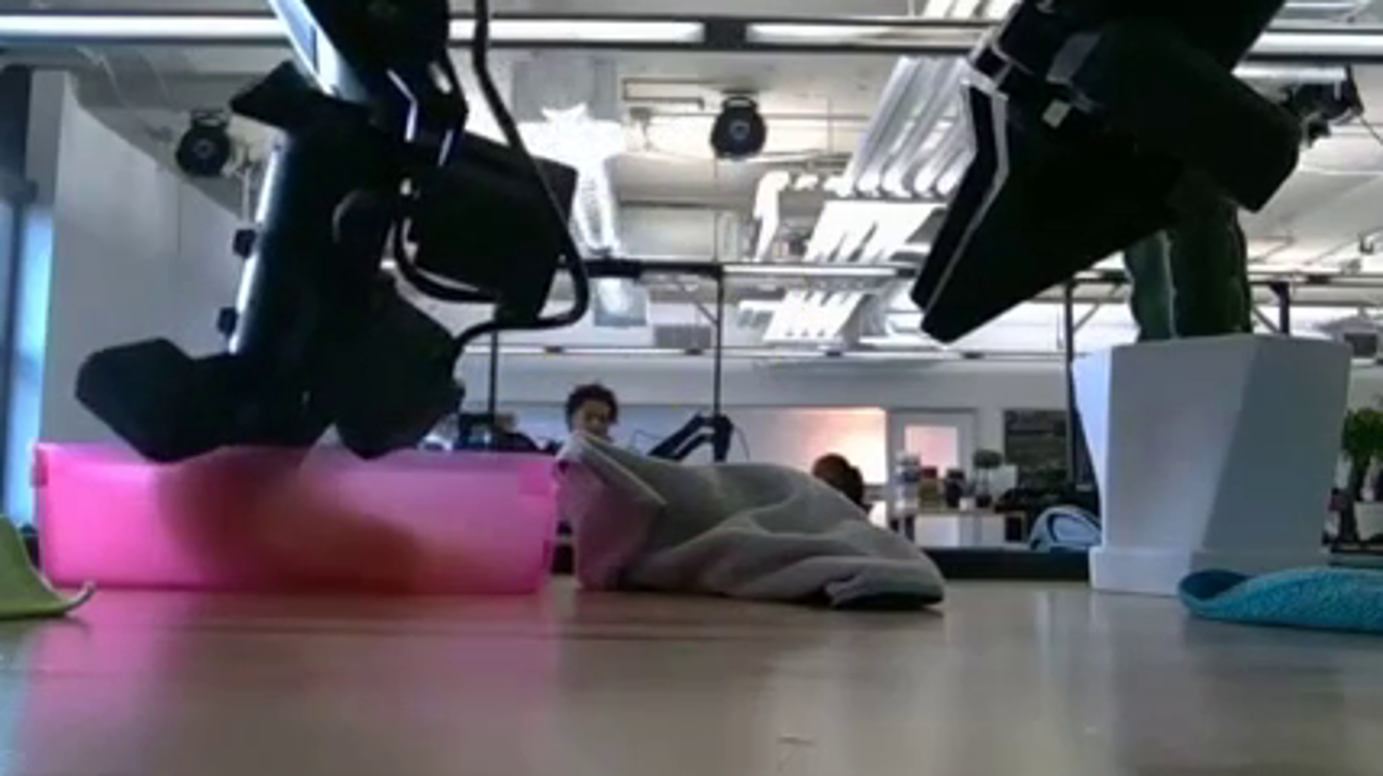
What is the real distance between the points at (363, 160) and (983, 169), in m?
0.254
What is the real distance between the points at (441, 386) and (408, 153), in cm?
10.6
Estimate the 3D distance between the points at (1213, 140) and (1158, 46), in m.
0.025
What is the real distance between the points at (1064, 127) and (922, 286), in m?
0.096
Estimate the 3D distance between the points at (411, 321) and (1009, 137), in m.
0.362
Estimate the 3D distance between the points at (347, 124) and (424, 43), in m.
0.048
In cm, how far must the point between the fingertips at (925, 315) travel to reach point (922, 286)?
1.8
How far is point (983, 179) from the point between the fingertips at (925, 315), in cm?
5.0
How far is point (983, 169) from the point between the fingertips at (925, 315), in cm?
5.3
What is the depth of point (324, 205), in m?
0.447
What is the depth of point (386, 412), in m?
0.460
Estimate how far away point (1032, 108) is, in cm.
35.2
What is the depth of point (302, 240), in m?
0.455
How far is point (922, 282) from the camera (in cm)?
36.8
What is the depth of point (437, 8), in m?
0.460
